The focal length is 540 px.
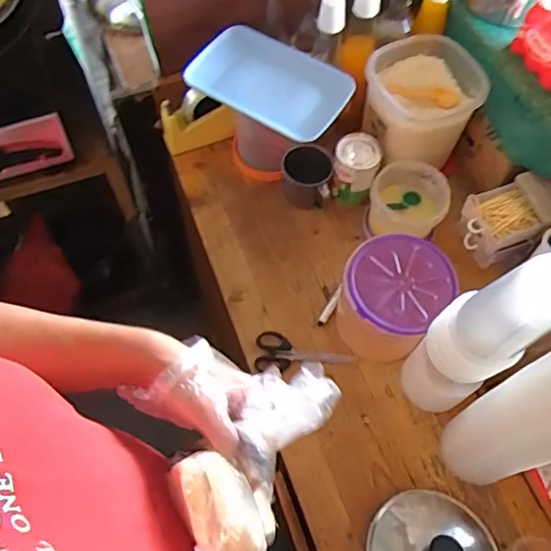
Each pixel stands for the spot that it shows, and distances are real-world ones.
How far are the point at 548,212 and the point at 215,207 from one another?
0.52 meters

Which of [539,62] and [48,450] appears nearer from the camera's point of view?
[48,450]

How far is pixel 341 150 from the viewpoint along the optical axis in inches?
34.95

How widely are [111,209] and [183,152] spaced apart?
0.71 m

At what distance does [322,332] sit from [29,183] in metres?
0.75

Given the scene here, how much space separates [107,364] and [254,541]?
0.19 metres

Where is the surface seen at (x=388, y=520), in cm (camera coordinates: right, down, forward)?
(15.3, 33.2, 73.3)

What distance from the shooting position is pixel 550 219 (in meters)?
0.77

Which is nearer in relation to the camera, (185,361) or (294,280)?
(185,361)

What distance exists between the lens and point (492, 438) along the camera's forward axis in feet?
2.10

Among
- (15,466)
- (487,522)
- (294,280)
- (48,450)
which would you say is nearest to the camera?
(15,466)

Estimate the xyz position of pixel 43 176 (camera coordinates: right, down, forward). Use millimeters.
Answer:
(-500, -214, 1162)

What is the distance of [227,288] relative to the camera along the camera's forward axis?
86.4 cm

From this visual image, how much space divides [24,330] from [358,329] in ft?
1.66

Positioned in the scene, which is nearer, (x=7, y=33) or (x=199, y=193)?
(x=199, y=193)

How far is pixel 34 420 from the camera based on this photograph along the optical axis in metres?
0.34

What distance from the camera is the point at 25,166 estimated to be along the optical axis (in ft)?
3.65

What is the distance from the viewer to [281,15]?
87.9 centimetres

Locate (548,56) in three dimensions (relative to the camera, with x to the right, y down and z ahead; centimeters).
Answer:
(37.9, -30.5, 75.1)

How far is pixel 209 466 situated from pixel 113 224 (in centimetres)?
129.7

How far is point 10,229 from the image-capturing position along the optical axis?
1.24 meters

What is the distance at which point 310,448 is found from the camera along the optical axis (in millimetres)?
746

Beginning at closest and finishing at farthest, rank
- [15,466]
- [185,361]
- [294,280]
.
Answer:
[15,466]
[185,361]
[294,280]
